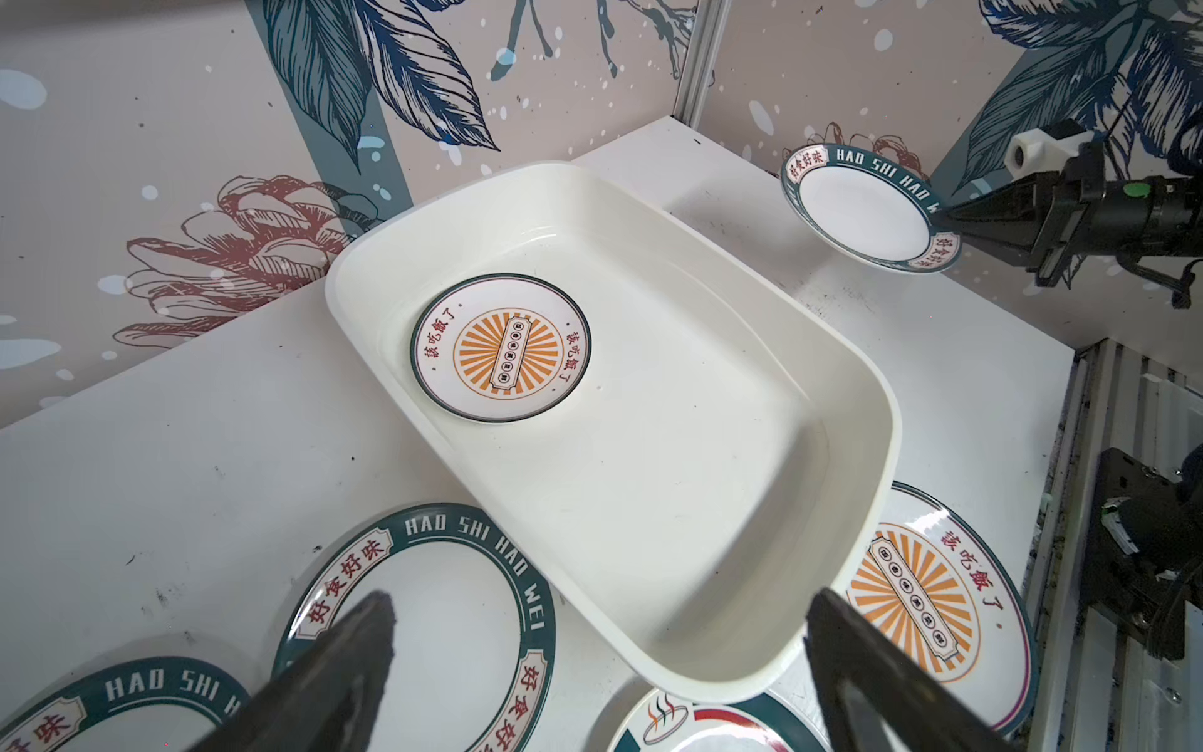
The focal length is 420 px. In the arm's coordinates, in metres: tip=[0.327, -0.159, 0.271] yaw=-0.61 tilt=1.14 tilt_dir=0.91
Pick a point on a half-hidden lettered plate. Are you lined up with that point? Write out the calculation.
Half-hidden lettered plate: at (674, 724)
Where the gripper would land if lowered vertically: (561, 689)
Gap right in the picture ≈ 0.077 m
Gap up in the picture ≈ -0.019 m
Picture right, in the arm's axes = (cos(yaw), sin(yaw)) = (cos(-0.61), sin(-0.61)) = (0.820, -0.573)
Picture up, in the arm's axes = (-sin(yaw), cos(yaw)) = (0.573, 0.820)
Move = gap right × picture right + gap up × picture up = 0.077 × (0.820, -0.573) + (-0.019) × (0.573, 0.820) = (0.052, -0.060) m
Goal = tip + move = (0.327, -0.159) + (0.052, -0.060) = (0.379, -0.219) m
Length of the move = √(0.052² + (-0.060)²) = 0.079 m
Lined up (within 0.02 m)? 0.079 ≥ 0.02, so no
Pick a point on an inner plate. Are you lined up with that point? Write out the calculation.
Inner plate: at (152, 703)
Where the gripper would land if lowered vertically: (561, 689)
Gap right in the picture ≈ -0.253 m
Gap up in the picture ≈ -0.005 m
Picture right, in the arm's axes = (cos(yaw), sin(yaw)) = (cos(-0.61), sin(-0.61)) = (0.820, -0.573)
Picture up, in the arm's axes = (-sin(yaw), cos(yaw)) = (0.573, 0.820)
Move = gap right × picture right + gap up × picture up = -0.253 × (0.820, -0.573) + (-0.005) × (0.573, 0.820) = (-0.210, 0.141) m
Goal = tip + move = (0.327, -0.159) + (-0.210, 0.141) = (0.117, -0.018) m
Length of the move = √((-0.210)² + 0.141²) = 0.253 m
Lined up (within 0.02 m)? 0.253 ≥ 0.02, so no
